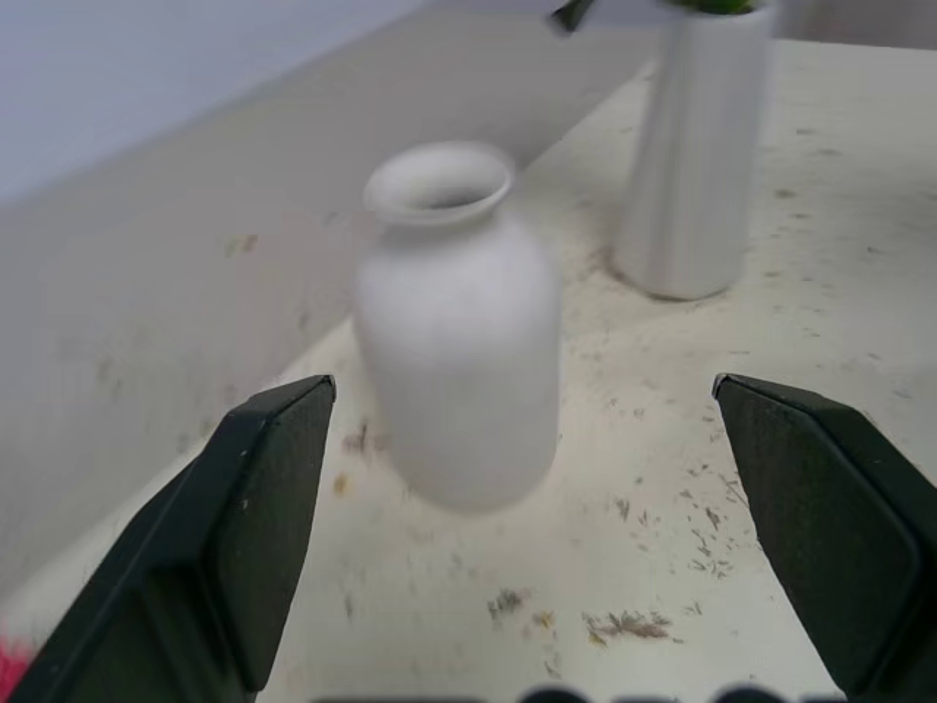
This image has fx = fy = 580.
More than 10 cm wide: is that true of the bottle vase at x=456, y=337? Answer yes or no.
no
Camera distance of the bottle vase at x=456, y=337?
176 mm
